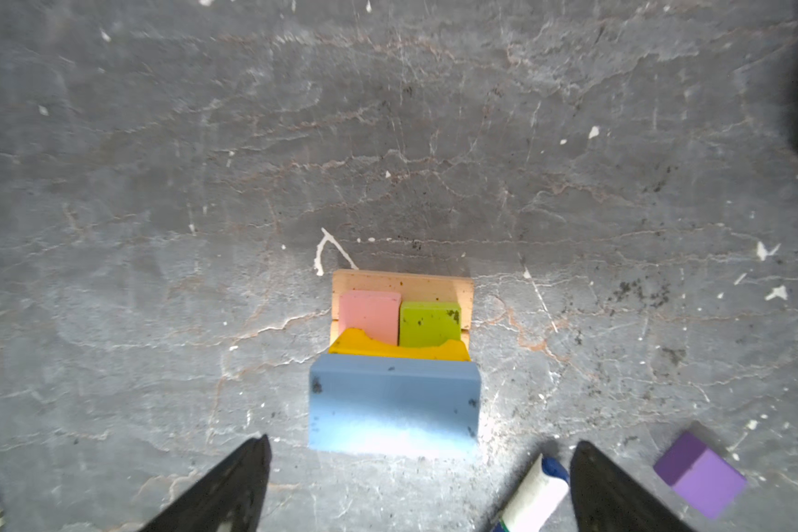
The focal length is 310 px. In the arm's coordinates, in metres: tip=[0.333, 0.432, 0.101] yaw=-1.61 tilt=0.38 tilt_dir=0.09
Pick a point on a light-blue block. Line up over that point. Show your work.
Light-blue block: at (394, 406)
Spot straight below the gripper: (419, 428)
Error right in the image ≈ -0.008 m
Error up in the image ≈ 0.008 m
Image right, in the arm's axes = (cos(yaw), sin(yaw)) = (cos(-1.61), sin(-1.61)) = (-0.039, -0.999)
Image up, in the arm's axes = (-sin(yaw), cos(yaw)) = (0.999, -0.039)
Move = error right × image right + error up × image up = -0.008 × (-0.039, -0.999) + 0.008 × (0.999, -0.039) = (0.008, 0.008) m
New position = tip + move = (0.333, 0.432) + (0.008, 0.008) = (0.341, 0.440) m
Length of the move = √(0.008² + 0.008²) = 0.011 m
Already lined up (within 0.02 m)? 0.011 < 0.02, so yes
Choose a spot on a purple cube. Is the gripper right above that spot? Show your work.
Purple cube: at (701, 477)
Spot straight below the gripper: (419, 428)
Error right in the image ≈ 0.153 m
Error up in the image ≈ -0.058 m
Image right, in the arm's axes = (cos(yaw), sin(yaw)) = (cos(-1.61), sin(-1.61)) = (-0.039, -0.999)
Image up, in the arm's axes = (-sin(yaw), cos(yaw)) = (0.999, -0.039)
Move = error right × image right + error up × image up = 0.153 × (-0.039, -0.999) + (-0.058) × (0.999, -0.039) = (-0.064, -0.151) m
New position = tip + move = (0.333, 0.432) + (-0.064, -0.151) = (0.269, 0.281) m
Length of the move = √((-0.064)² + (-0.151)²) = 0.164 m
Lined up (within 0.02 m)? 0.164 ≥ 0.02, so no
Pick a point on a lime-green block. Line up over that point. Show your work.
Lime-green block: at (428, 319)
Spot straight below the gripper: (419, 428)
Error right in the image ≈ 0.002 m
Error up in the image ≈ 0.026 m
Image right, in the arm's axes = (cos(yaw), sin(yaw)) = (cos(-1.61), sin(-1.61)) = (-0.039, -0.999)
Image up, in the arm's axes = (-sin(yaw), cos(yaw)) = (0.999, -0.039)
Move = error right × image right + error up × image up = 0.002 × (-0.039, -0.999) + 0.026 × (0.999, -0.039) = (0.026, -0.003) m
New position = tip + move = (0.333, 0.432) + (0.026, -0.003) = (0.359, 0.429) m
Length of the move = √(0.026² + (-0.003)²) = 0.026 m
Already lined up (within 0.02 m)? 0.026 ≥ 0.02, so no
